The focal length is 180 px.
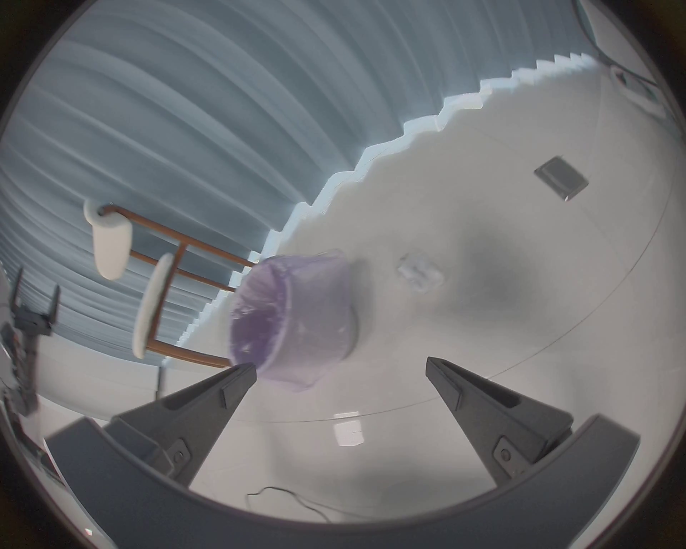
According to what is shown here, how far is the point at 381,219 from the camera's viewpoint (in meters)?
0.530

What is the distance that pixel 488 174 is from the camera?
0.353 m

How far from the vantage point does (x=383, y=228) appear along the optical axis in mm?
514

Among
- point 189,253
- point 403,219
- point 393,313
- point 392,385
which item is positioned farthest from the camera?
point 189,253

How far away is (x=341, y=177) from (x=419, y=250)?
1.655ft

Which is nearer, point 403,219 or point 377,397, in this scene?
point 377,397

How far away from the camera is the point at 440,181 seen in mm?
443

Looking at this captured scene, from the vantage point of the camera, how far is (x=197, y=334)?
123.1cm

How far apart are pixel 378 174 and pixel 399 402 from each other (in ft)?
2.220

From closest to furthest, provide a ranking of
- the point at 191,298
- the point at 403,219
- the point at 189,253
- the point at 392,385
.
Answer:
1. the point at 392,385
2. the point at 403,219
3. the point at 189,253
4. the point at 191,298

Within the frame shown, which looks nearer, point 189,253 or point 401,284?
point 401,284

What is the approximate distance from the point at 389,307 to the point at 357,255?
187 mm

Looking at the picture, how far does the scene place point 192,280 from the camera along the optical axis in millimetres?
910

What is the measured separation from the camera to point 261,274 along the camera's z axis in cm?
36.5

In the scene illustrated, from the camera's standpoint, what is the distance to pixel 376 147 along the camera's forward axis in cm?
65.2

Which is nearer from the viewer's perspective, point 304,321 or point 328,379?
point 304,321

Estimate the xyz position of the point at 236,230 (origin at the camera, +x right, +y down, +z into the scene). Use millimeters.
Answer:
(-483, -203, 763)

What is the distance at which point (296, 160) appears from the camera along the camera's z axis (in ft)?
2.032

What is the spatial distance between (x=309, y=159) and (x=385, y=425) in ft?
2.855

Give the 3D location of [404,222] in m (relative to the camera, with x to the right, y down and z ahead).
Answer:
(0.168, -0.140, 0.476)

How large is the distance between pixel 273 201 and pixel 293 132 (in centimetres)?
29.4

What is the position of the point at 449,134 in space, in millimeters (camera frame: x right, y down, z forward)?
(350, -459, 461)

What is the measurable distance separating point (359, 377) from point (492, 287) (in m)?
0.349
